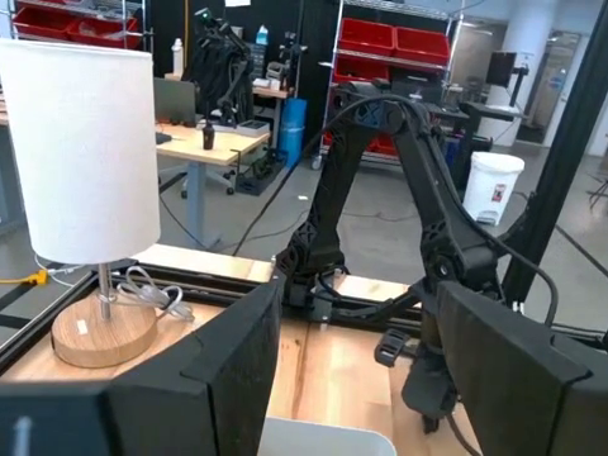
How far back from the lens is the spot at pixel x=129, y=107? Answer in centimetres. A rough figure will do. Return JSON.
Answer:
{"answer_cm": 48}
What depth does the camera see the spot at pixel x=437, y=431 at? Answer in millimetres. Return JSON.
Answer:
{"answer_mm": 548}
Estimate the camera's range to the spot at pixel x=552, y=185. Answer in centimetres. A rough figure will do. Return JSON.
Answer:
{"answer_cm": 59}
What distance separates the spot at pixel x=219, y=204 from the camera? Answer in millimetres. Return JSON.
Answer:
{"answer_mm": 3322}
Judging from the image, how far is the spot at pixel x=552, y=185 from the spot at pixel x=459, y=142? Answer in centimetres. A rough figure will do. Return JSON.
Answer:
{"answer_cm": 355}
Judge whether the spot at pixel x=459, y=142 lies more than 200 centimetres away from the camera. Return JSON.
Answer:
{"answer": true}
